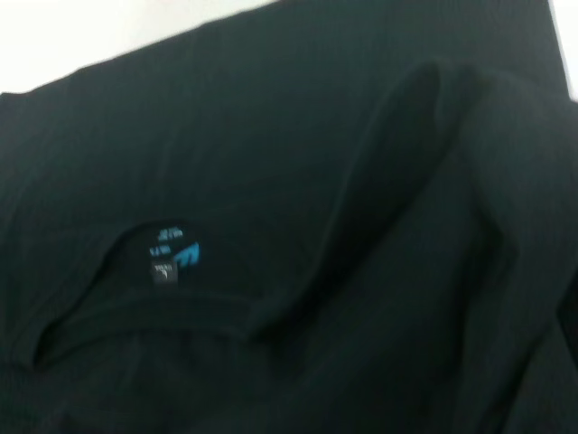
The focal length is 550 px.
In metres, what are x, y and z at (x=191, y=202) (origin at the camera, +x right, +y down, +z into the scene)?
(-0.068, -0.010, 0.360)

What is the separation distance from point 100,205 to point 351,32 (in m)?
0.22

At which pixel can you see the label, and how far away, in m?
(174, 255), 0.338 m

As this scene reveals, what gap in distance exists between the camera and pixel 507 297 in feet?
0.76

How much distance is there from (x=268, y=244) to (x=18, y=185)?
27.4 centimetres

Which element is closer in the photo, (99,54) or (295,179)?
(295,179)

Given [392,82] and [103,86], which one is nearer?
[392,82]

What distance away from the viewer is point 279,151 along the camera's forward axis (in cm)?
35.2

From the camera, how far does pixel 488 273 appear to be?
0.24m

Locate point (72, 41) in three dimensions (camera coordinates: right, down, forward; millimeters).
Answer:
(-241, -193, 600)

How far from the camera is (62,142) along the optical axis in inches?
18.87

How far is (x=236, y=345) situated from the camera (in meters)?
0.28

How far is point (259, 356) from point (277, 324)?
1.8cm

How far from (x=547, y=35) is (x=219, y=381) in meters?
0.26

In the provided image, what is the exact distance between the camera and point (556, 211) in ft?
0.78

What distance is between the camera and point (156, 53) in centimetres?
50.2

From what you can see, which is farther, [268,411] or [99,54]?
[99,54]

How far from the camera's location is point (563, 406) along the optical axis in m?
0.20
